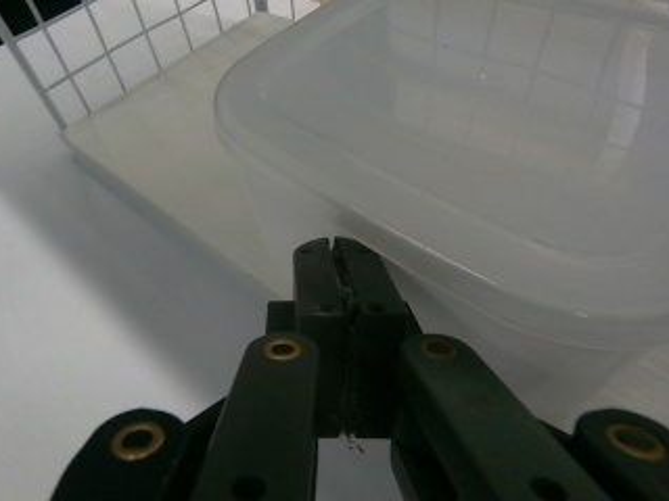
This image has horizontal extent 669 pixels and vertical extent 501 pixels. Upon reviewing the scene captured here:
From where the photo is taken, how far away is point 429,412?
6.3 cm

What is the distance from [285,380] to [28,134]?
26.8 cm

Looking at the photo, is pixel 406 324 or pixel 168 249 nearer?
pixel 406 324

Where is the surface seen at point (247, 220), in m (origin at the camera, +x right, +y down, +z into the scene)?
(-0.035, -0.012, 0.178)

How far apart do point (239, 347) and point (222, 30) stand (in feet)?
0.723

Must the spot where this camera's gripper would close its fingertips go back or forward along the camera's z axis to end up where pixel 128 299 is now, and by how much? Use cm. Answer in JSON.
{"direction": "forward", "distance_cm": 6.4}

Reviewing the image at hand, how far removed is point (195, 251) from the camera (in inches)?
7.48

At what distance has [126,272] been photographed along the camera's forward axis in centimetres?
18.5

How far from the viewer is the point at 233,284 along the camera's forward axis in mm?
178

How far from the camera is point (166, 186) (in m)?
0.192

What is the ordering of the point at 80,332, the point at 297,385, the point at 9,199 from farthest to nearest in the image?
the point at 9,199 > the point at 80,332 > the point at 297,385

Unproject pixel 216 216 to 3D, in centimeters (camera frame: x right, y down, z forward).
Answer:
(-4.8, -1.4, 18.0)

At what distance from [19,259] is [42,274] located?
0.67 inches

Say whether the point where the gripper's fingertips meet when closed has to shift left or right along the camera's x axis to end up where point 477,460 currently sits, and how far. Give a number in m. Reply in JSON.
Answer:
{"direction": "right", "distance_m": 0.017}

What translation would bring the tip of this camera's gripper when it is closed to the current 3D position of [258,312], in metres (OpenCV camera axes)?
(-0.028, 0.017, 0.057)

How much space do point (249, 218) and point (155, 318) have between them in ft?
0.176

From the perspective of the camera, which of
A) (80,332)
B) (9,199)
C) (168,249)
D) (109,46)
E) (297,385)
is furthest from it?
(109,46)

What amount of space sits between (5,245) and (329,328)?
19.4 cm

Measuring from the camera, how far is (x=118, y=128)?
0.726ft

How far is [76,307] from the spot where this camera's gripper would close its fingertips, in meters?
0.123

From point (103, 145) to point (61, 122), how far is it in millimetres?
36

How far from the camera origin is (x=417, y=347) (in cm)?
7.4

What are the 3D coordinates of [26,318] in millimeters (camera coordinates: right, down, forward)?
(-126, 28, 174)

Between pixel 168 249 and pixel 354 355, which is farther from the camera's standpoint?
pixel 168 249

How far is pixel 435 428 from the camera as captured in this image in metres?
0.061

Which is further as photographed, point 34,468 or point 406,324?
point 34,468

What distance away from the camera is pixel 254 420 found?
57mm
